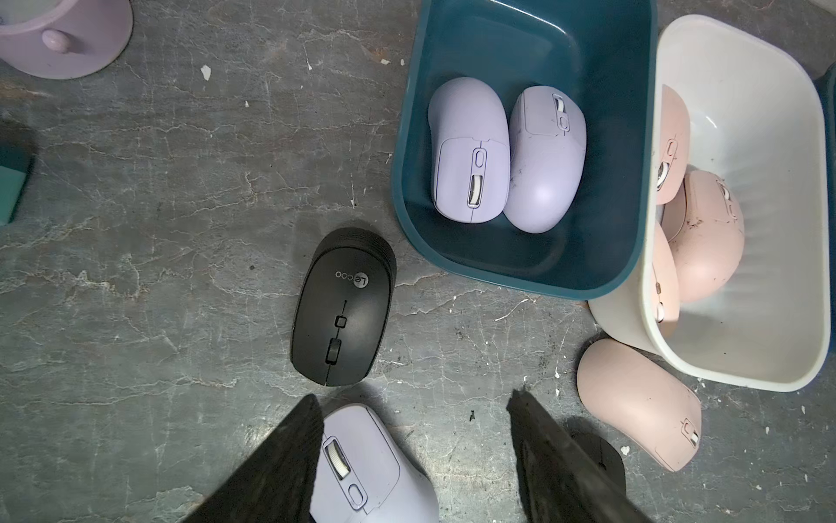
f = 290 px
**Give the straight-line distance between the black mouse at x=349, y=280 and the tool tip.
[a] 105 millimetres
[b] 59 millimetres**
[a]

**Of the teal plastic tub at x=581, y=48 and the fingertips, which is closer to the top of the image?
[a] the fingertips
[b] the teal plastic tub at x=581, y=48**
[b]

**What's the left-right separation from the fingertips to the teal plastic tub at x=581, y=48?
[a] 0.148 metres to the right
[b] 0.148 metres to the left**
[a]

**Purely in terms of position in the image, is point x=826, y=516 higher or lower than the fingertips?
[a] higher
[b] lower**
[b]

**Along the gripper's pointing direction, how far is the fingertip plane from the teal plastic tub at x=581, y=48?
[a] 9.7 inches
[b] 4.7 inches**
[a]

